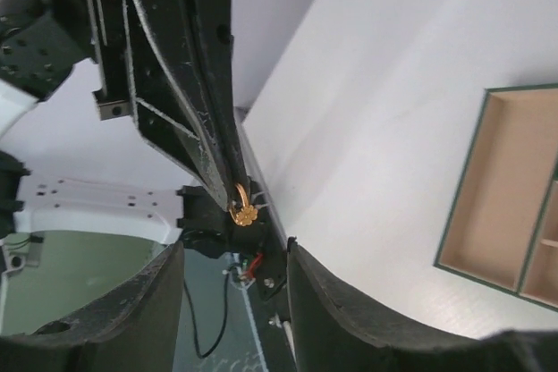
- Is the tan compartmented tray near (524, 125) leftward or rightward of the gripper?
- Right
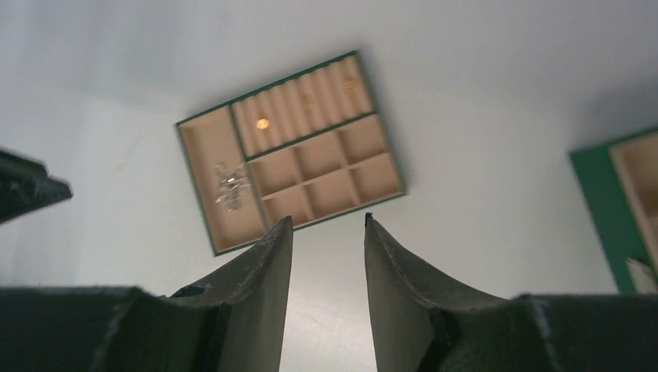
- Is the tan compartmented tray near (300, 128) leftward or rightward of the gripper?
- Left
